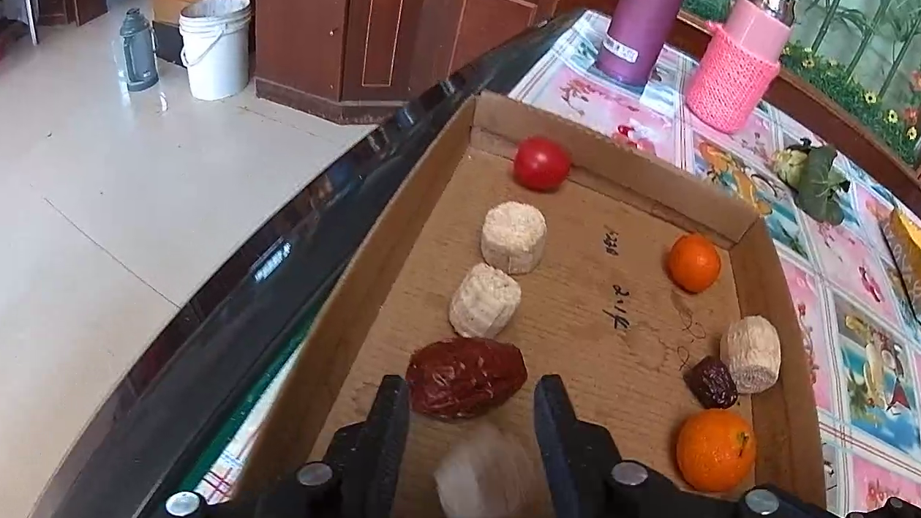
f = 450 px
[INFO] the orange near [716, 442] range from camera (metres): 0.146
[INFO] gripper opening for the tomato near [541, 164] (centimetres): 3.3
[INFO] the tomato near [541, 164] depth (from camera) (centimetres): 24.7
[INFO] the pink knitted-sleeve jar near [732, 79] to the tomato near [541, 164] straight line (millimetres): 296
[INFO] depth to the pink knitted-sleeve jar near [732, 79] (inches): 14.8
